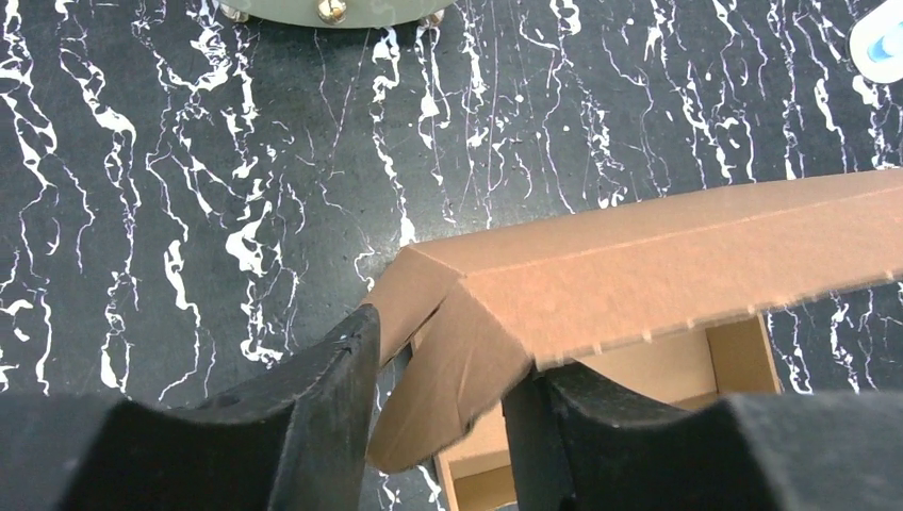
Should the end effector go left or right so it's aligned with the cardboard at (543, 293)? right
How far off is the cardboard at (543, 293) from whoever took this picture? 10.8 centimeters
